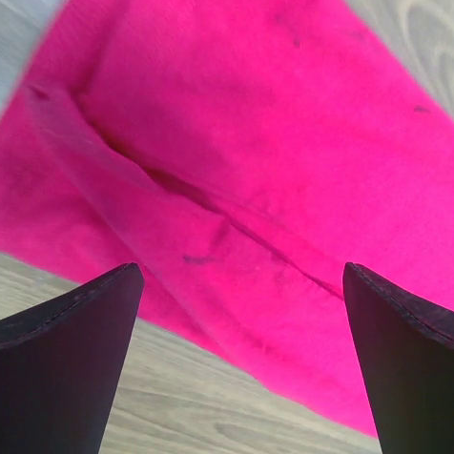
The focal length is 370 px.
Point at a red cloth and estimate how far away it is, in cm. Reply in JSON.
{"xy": [241, 146], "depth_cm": 19.1}
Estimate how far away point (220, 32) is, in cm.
16.6
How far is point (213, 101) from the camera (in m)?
0.178
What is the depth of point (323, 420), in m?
0.318
